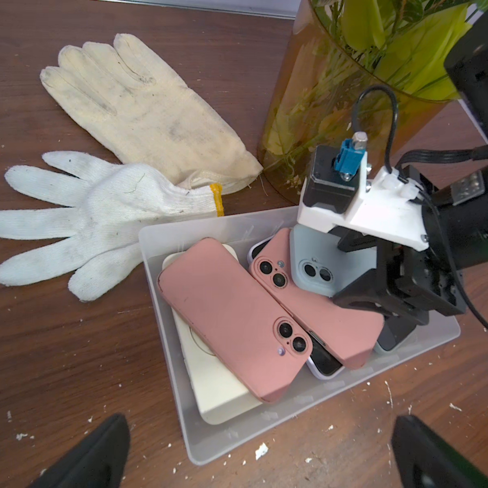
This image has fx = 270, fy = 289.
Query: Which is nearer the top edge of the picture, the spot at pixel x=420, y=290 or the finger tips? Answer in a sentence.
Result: The spot at pixel x=420, y=290 is closer to the top edge than the finger tips.
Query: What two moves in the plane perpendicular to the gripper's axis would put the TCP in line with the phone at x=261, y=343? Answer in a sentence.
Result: Go 0.4 cm to the right and 8.9 cm down.
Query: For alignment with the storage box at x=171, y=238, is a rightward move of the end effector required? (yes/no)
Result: No
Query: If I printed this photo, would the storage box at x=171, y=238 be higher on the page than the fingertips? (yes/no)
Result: Yes.
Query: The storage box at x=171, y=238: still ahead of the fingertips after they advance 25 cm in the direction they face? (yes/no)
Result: No
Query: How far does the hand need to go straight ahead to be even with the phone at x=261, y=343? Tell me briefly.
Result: 12.7 cm forward.
